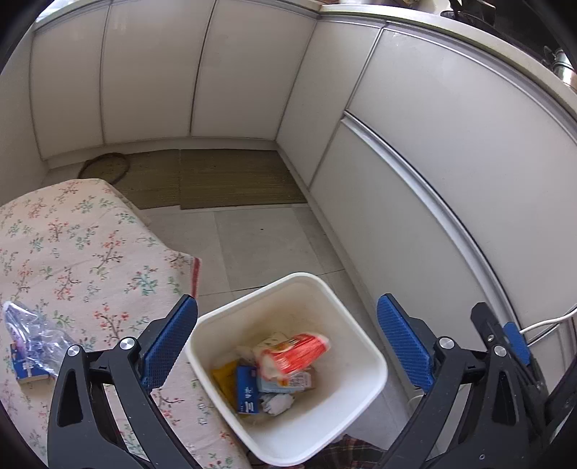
Input: Which has the larger depth value, point (322,305) or point (143,195)? Answer in a sentence.
Output: My answer is point (143,195).
Input: Give me the range from the camera to point (212,286). Answer in a sentence.
Output: It's 54 centimetres away.
Input: Depth order question: does point (127,229) come after point (444,157) going away from the camera? Return a boolean.
Output: False
Input: Point (145,320) is it farther from camera than point (317,326)? Return a boolean.
Output: False
Input: Now find how far point (143,195) is from point (212,286). Tell me briefly.
Output: Around 43 centimetres, point to point.
Input: Tell me how far it is between point (127,229) and point (145,320). Answer in a sentence.
Output: It comes to 15 centimetres.
